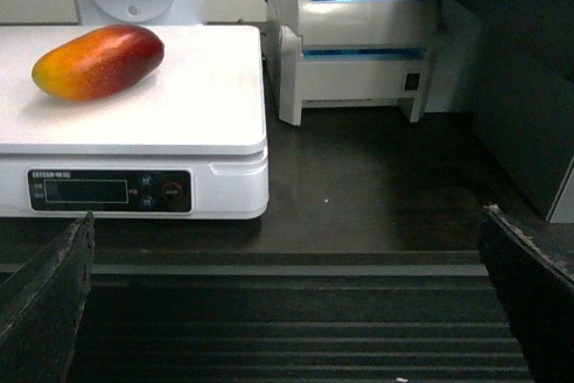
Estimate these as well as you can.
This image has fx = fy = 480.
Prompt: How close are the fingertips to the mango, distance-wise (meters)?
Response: ~0.336 m

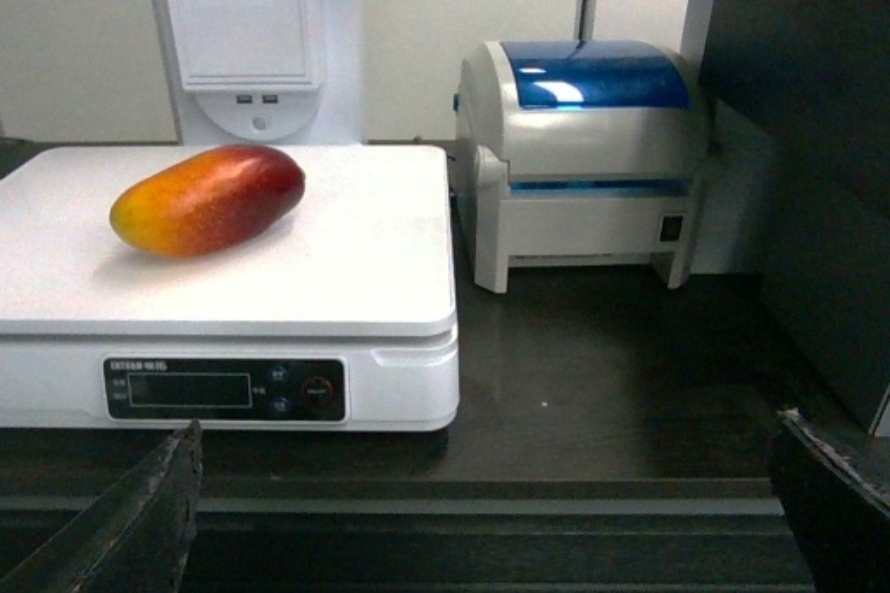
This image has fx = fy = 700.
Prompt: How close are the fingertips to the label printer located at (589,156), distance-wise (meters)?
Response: ~0.434 m

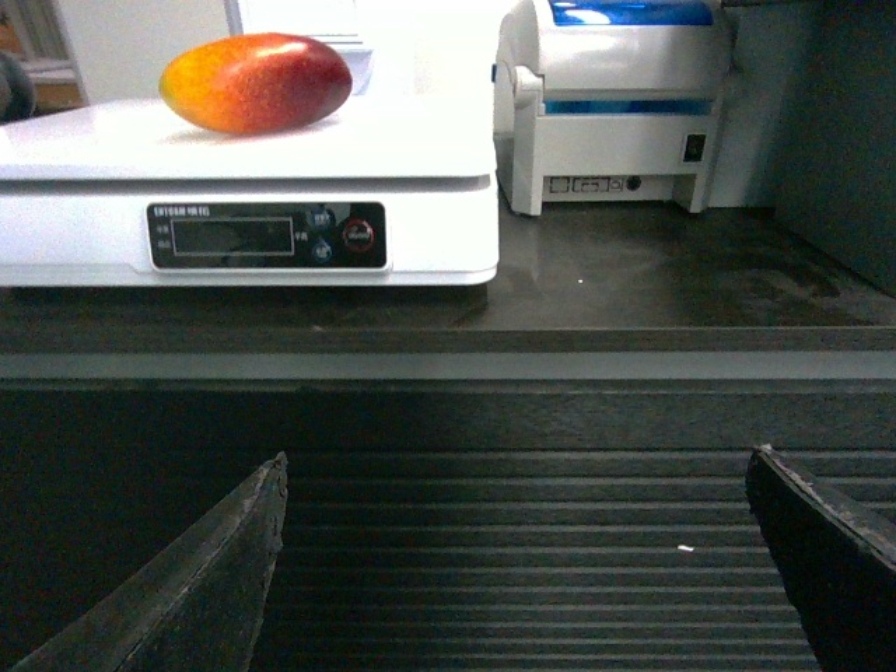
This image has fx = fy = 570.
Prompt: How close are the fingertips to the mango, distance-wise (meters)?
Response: ~0.325 m

